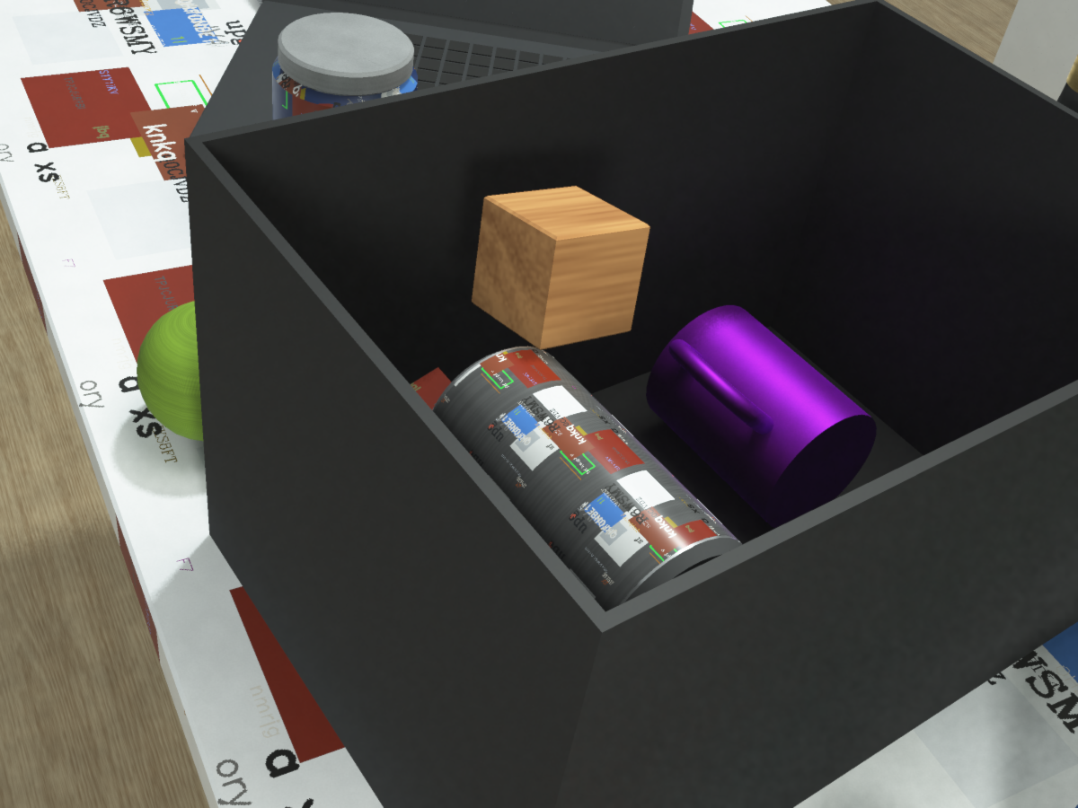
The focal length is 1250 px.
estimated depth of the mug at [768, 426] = 614 mm
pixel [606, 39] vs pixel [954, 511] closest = pixel [954, 511]
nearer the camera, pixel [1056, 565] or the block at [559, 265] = the block at [559, 265]
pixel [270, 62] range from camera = 940 mm
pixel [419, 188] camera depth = 542 mm
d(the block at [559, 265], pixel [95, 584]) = 1320 mm
